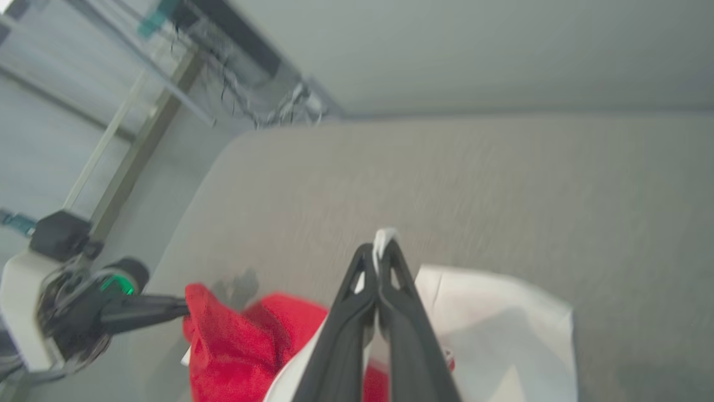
Operator: Distance from pixel [524, 14] to pixel [438, 19], in mm? Digits only.
Robot: 98
Operator: Depth reading at pixel [438, 19], in mm? Digits only.
Robot: 370
Operator: Pixel [524, 14] closer than pixel [445, 36]?
Robot: yes
Operator: Pixel [693, 80] is how far from pixel [675, 39], in mm? Digits only.
Robot: 58
